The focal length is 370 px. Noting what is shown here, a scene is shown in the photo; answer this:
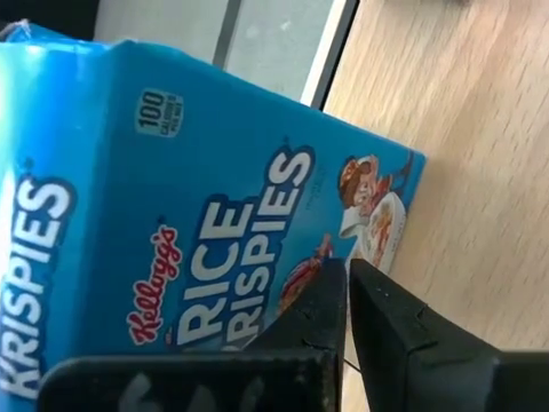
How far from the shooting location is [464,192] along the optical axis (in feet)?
0.423

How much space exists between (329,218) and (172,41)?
1.795 metres

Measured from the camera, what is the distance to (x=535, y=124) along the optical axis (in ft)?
0.376

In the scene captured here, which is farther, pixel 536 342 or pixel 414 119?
pixel 414 119

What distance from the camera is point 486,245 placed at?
0.124 metres

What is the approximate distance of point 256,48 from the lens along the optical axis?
135.9 centimetres

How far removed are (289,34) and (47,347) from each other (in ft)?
4.433

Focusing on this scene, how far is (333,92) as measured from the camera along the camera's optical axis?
0.539ft

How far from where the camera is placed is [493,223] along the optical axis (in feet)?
0.403

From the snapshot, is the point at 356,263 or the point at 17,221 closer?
the point at 17,221

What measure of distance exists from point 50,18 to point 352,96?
7.459 ft

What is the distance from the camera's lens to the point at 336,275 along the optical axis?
0.298ft

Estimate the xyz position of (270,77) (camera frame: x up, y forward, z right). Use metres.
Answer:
(0.455, 1.321, -0.011)

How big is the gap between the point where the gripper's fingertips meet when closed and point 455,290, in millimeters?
52

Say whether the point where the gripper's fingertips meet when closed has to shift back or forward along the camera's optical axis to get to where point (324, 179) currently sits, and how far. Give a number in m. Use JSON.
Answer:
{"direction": "back", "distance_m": 0.019}

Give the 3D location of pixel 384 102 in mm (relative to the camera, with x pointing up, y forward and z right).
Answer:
(43, 149, 46)

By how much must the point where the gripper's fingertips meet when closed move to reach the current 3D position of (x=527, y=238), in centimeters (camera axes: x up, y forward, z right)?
(0.9, 0.8, 6.4)

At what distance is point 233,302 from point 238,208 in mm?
21

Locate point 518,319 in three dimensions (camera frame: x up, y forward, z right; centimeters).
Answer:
(-3.9, 11.8, 8.4)

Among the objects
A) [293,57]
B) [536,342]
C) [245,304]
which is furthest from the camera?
[293,57]

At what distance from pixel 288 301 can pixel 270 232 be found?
0.078ft

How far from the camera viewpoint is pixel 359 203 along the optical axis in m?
0.106

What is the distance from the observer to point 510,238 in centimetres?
11.9

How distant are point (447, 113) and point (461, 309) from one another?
7.3 cm

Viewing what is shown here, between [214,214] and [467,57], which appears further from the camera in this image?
[467,57]

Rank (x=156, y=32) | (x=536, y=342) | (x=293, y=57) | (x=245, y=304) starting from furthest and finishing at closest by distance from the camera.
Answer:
(x=156, y=32) → (x=293, y=57) → (x=536, y=342) → (x=245, y=304)

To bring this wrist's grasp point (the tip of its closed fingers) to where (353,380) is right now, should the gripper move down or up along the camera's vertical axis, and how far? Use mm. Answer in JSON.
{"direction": "down", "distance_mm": 60}
